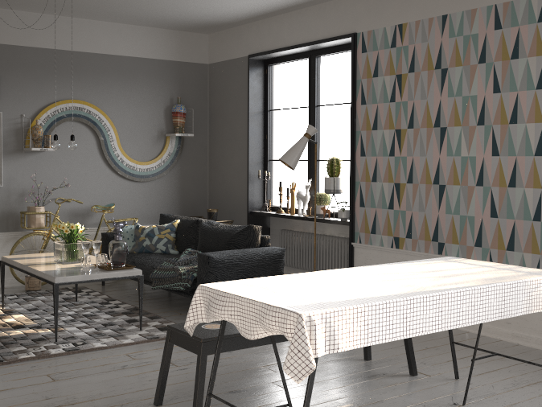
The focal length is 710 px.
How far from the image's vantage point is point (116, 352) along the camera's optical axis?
5116 mm

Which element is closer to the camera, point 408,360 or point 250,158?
point 408,360

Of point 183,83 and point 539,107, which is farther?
point 183,83

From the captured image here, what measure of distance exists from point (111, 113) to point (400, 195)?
3.73 meters

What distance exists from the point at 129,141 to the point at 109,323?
3.11 m

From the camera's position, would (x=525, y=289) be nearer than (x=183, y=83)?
Yes

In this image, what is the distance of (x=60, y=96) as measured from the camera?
314 inches

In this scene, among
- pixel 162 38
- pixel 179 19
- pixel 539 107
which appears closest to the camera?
pixel 539 107

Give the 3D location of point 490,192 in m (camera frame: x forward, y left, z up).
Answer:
(5.67, -1.74, 0.09)

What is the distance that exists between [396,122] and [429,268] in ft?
8.72

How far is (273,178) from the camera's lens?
859 centimetres

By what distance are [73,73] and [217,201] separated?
2.34 m

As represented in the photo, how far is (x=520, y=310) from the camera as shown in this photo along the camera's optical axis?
3670mm

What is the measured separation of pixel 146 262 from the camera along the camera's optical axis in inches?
277

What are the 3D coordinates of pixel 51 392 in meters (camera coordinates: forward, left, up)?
(4.25, 1.31, -1.12)

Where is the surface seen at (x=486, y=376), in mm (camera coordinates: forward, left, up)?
(4655, -1401, -1119)

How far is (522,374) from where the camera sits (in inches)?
185

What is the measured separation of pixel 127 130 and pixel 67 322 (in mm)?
3115

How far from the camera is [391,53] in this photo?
649cm

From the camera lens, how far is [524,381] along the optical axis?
454cm

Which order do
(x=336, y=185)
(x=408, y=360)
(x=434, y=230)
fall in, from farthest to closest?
(x=336, y=185) → (x=434, y=230) → (x=408, y=360)

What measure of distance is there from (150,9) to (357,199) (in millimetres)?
3008

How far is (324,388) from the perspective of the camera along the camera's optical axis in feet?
14.4
